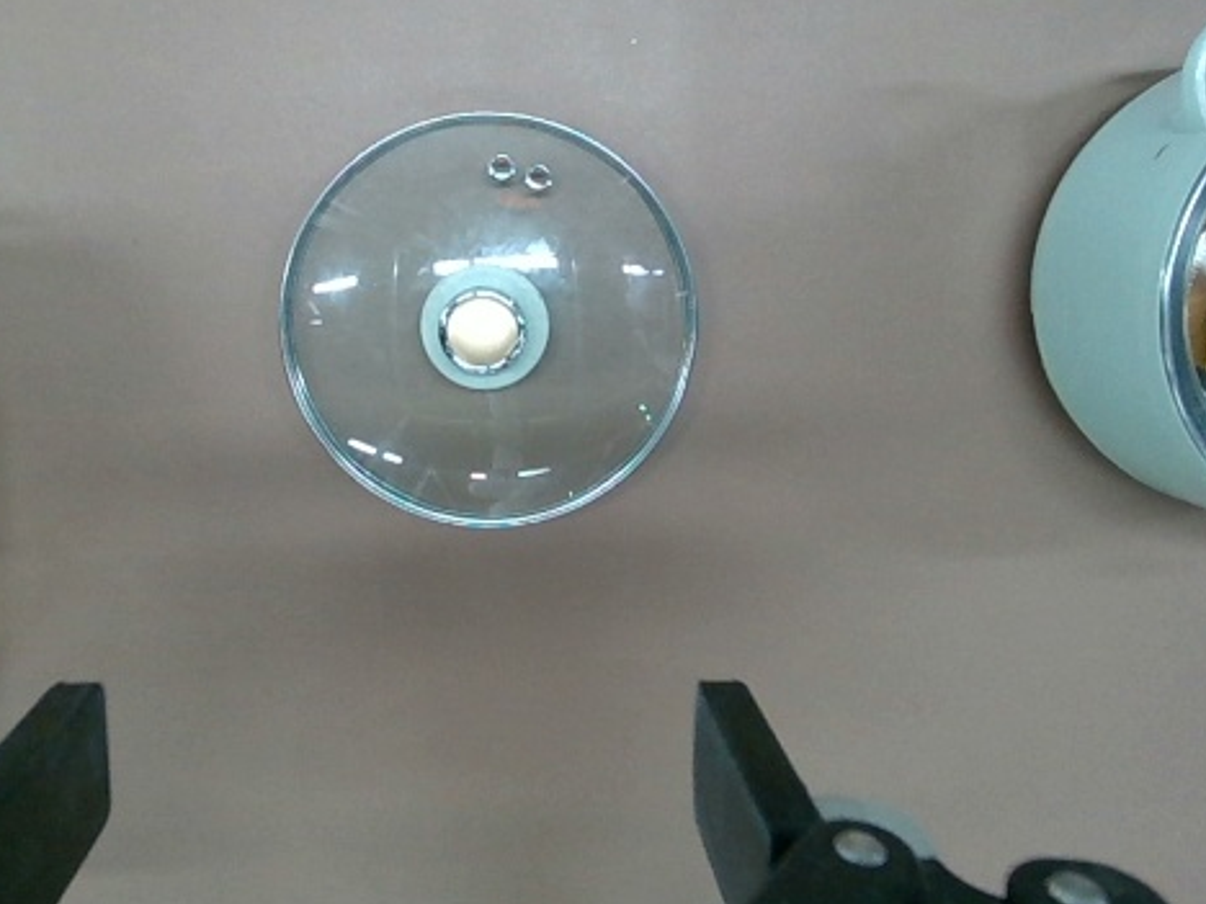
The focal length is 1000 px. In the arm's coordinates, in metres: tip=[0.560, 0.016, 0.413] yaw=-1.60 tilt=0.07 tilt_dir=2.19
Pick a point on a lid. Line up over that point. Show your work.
Lid: pixel (485, 333)
Spot straight below the gripper: (487, 355)
Gap right in the picture ~ -0.001 m
Gap up in the picture ~ 0.012 m
Picture right, in the arm's axes = (cos(yaw), sin(yaw)) = (cos(-1.60), sin(-1.60)) = (-0.029, -1.000)
Picture up, in the arm's axes = (-sin(yaw), cos(yaw)) = (1.000, -0.029)
Move = gap right * picture right + gap up * picture up = -0.001 * (-0.029, -1.000) + 0.012 * (1.000, -0.029) = (0.012, 0.001) m
New position = tip + move = (0.560, 0.016) + (0.012, 0.001) = (0.572, 0.017) m
Distance to move = sqrt(0.012**2 + 0.001**2) = 0.012 m
Lined up to begin with (within 0.02 m)? 0.012 < 0.02, so yes
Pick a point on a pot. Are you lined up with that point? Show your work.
Pot: pixel (1142, 343)
Spot straight below the gripper: (487, 355)
Gap right in the picture ~ 0.302 m
Gap up in the picture ~ 0.010 m
Picture right, in the arm's axes = (cos(yaw), sin(yaw)) = (cos(-1.60), sin(-1.60)) = (-0.029, -1.000)
Picture up, in the arm's axes = (-sin(yaw), cos(yaw)) = (1.000, -0.029)
Move = gap right * picture right + gap up * picture up = 0.302 * (-0.029, -1.000) + 0.010 * (1.000, -0.029) = (0.001, -0.302) m
New position = tip + move = (0.560, 0.016) + (0.001, -0.302) = (0.561, -0.286) m
Distance to move = sqrt(0.001**2 + (-0.302)**2) = 0.302 m
Lined up (within 0.02 m)? 0.302 >= 0.02, so no
